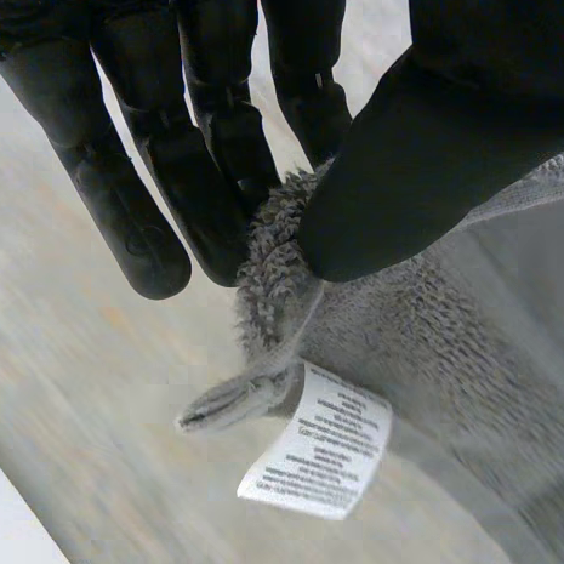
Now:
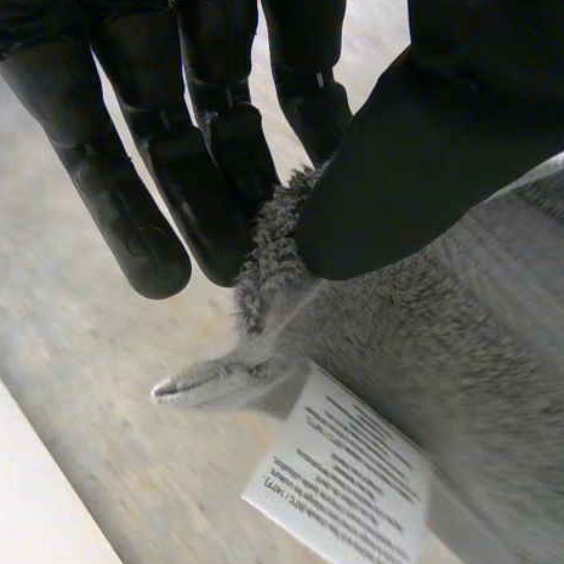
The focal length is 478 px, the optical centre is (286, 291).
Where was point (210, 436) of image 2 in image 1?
[92, 345]
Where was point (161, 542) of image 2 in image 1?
[36, 441]
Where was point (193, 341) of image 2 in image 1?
[82, 253]
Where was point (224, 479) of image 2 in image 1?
[103, 385]
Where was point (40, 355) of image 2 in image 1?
out of view
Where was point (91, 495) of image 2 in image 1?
out of view
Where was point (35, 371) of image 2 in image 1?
out of view
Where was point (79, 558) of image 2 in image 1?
out of view
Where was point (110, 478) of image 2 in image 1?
out of view
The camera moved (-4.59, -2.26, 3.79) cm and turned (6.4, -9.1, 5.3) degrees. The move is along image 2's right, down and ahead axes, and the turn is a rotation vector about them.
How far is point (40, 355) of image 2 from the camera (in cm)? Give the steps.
In image 1: out of view, so can't triangulate
Depth: about 67.4 cm
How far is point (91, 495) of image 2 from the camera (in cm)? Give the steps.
In image 1: out of view, so can't triangulate
Depth: about 59.5 cm
